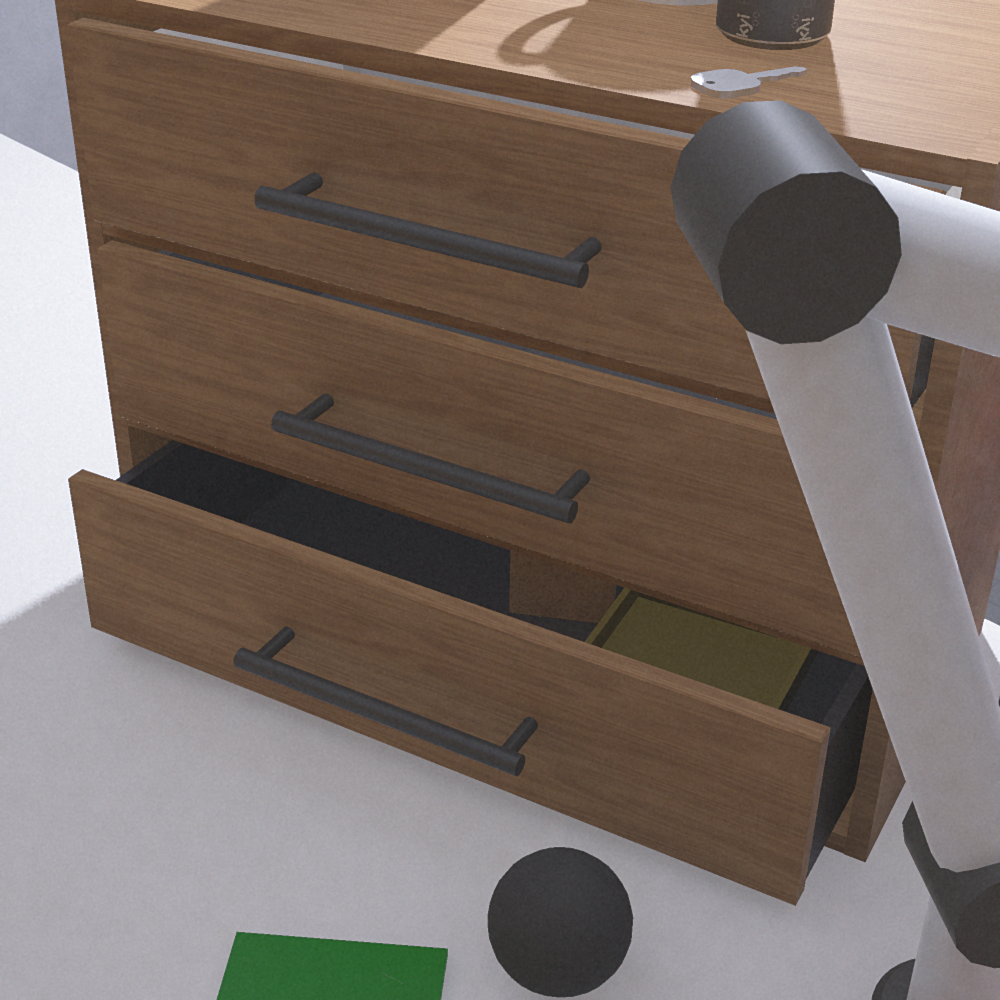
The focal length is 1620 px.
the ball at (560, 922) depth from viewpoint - 0.709m
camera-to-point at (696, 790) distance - 0.773m
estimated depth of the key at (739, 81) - 0.687m
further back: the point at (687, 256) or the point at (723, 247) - the point at (687, 256)
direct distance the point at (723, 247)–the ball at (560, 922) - 0.365m
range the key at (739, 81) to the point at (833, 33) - 0.096m
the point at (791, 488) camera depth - 0.720m
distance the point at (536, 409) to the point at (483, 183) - 0.112m
